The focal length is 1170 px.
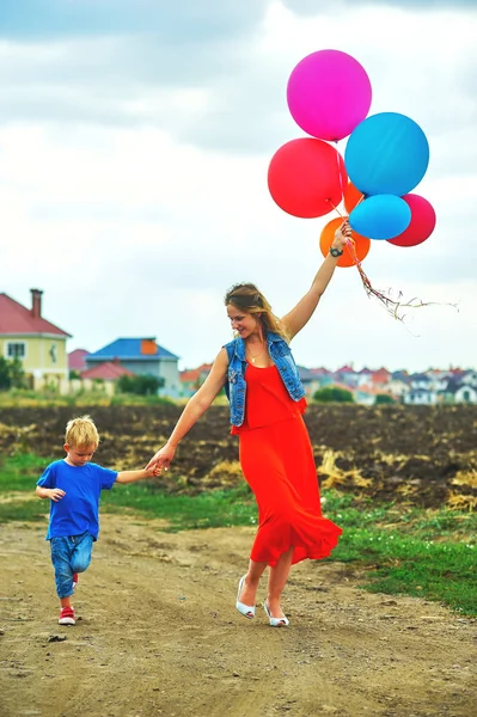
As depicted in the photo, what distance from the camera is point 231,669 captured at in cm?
615

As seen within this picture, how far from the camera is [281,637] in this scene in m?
7.20

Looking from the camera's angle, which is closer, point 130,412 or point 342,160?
point 342,160

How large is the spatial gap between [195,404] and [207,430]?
26.3 m

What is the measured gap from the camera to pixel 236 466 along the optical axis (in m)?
20.6

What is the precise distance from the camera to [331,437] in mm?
28703

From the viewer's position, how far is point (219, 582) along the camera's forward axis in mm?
10023

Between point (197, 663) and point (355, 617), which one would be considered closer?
point (197, 663)

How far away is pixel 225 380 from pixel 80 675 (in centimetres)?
236

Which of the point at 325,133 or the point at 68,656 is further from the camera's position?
the point at 325,133

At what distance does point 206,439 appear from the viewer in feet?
97.6

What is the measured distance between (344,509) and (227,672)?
8914mm

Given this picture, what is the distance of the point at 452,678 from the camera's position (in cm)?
611

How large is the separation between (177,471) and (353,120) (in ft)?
46.4

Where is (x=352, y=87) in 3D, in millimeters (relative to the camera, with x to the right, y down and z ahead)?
(785, -1871, 8062)

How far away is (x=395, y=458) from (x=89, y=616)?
1250 cm

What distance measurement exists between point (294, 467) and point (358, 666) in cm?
151

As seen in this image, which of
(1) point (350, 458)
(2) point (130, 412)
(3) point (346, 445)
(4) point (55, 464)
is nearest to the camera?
(4) point (55, 464)

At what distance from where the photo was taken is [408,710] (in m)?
5.40

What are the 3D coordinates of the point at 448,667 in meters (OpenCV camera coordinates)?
(1.15, 1.70, 6.41)

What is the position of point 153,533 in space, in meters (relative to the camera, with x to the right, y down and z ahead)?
(-1.02, 2.10, 14.01)

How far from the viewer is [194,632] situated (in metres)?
7.31

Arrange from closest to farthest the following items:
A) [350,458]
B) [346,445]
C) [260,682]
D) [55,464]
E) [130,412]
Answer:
1. [260,682]
2. [55,464]
3. [350,458]
4. [346,445]
5. [130,412]
